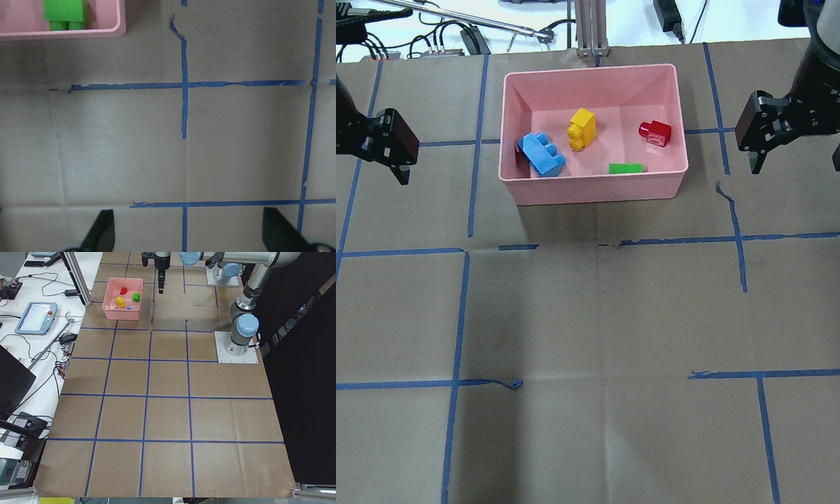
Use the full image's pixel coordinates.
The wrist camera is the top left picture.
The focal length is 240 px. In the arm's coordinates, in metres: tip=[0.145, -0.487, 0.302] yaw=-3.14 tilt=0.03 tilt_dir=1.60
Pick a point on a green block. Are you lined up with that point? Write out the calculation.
Green block: pixel (63, 14)
Going straight down, the gripper lands at: (175, 134)
Error right in the image ≈ -0.178 m
Error up in the image ≈ 0.207 m
Image right, in the arm's axes = (cos(yaw), sin(yaw)) = (cos(-3.14), sin(-3.14)) = (-1.000, -0.002)
Image up, in the arm's axes = (-sin(yaw), cos(yaw)) = (0.002, -1.000)
Move = error right × image right + error up × image up = -0.178 × (-1.000, -0.002) + 0.207 × (0.002, -1.000) = (0.178, -0.207) m
Goal = tip + move = (0.145, -0.487) + (0.178, -0.207) = (0.323, -0.694) m
Length of the move = √(0.178² + (-0.207)²) = 0.273 m
Lined up (within 0.02 m)? 0.273 ≥ 0.02, so no
